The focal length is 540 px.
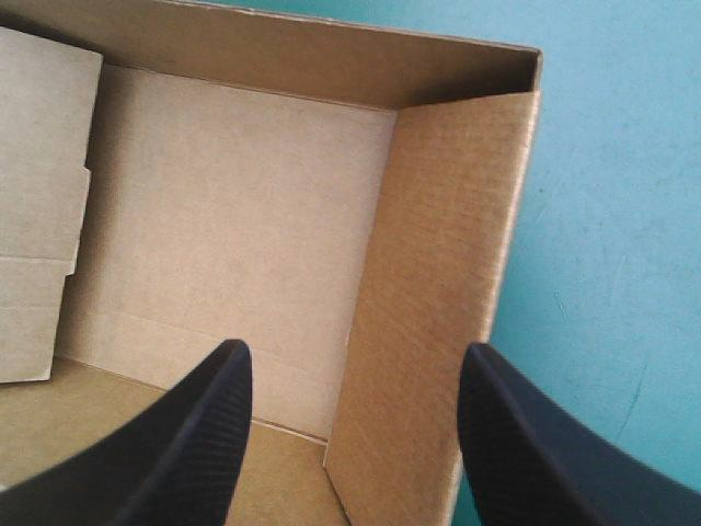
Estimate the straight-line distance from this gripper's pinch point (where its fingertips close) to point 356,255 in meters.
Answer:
0.14

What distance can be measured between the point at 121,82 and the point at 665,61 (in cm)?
26.2

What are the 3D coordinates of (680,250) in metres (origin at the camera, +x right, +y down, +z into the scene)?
(0.150, 0.006, 0.248)

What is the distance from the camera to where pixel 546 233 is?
26.2 cm

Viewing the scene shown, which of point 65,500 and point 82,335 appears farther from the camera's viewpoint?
point 82,335

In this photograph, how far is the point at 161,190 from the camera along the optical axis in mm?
275

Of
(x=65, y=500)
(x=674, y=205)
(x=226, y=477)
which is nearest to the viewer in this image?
(x=65, y=500)

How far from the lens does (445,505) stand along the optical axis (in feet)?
0.51

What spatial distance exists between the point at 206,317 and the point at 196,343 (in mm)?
15

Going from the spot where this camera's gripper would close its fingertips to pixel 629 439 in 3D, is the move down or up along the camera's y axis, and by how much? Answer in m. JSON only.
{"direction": "down", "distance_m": 0.062}

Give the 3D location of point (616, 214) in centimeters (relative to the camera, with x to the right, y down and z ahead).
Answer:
(12.5, -1.1, 25.5)

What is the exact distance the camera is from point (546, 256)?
0.26 m

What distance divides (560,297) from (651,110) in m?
0.10

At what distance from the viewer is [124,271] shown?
0.923 feet

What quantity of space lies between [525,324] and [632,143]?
0.10m

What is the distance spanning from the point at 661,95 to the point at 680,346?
11.5 cm

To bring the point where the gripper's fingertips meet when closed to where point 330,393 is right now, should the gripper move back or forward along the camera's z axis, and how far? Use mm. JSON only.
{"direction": "forward", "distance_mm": 140}

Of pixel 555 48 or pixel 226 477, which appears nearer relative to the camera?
pixel 226 477

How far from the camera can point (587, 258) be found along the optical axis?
10.15 inches

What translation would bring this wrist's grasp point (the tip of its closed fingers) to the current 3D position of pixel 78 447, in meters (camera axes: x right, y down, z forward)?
(-0.106, 0.049, 0.088)

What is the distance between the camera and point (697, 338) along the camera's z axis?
247 mm

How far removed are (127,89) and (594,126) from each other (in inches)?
9.04

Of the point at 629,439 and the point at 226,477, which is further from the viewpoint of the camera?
the point at 629,439

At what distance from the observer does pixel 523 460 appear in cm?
8.3

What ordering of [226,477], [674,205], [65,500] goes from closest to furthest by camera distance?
[65,500] → [226,477] → [674,205]

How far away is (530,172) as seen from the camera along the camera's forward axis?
0.866 feet

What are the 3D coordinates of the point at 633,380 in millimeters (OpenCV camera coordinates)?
(132, 66, 253)
